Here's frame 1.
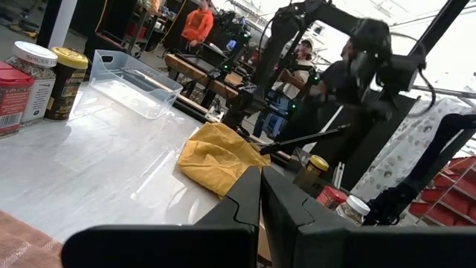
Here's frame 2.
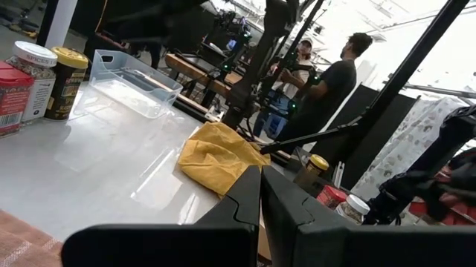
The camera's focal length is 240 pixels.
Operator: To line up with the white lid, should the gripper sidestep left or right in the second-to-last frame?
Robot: Right
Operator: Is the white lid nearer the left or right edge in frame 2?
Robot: Right
